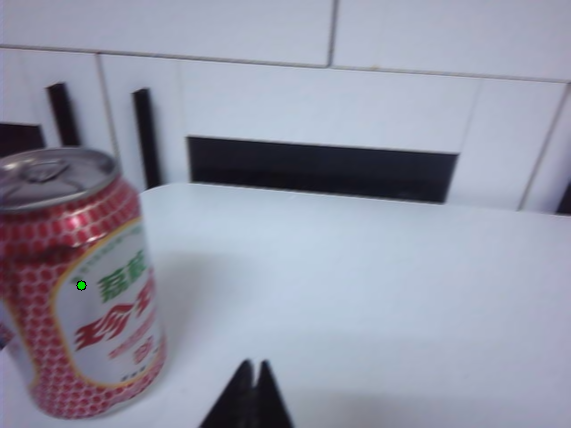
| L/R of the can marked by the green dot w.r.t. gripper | Left |
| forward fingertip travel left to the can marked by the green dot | 2.0 inches |
